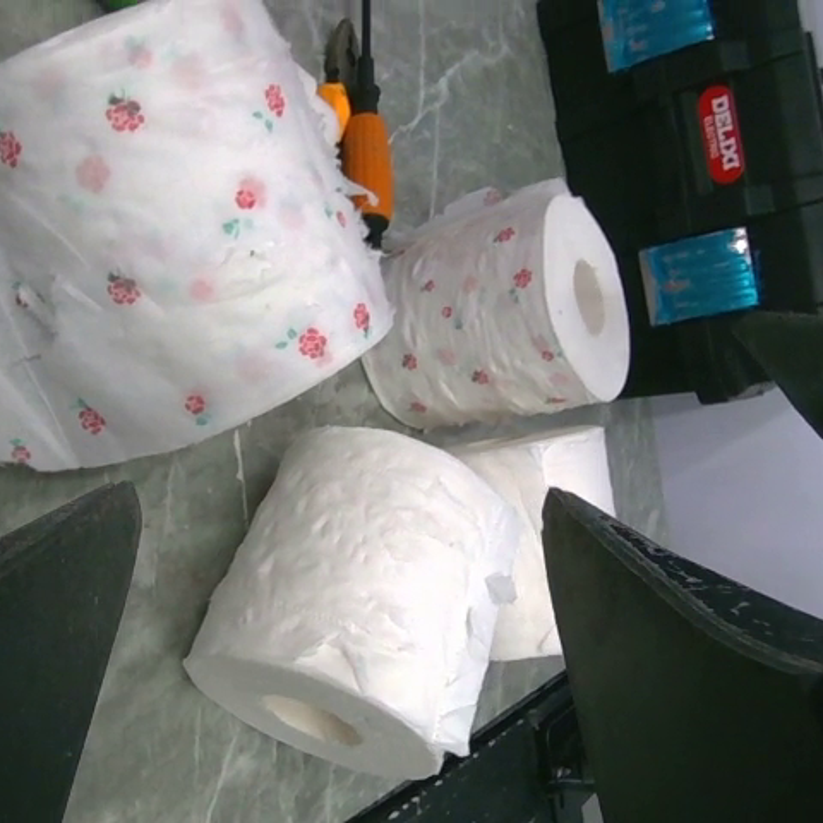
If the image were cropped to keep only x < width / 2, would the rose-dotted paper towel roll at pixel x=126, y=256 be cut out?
no
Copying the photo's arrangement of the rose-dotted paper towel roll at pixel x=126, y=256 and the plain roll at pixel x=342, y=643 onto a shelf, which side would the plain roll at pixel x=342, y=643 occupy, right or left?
right
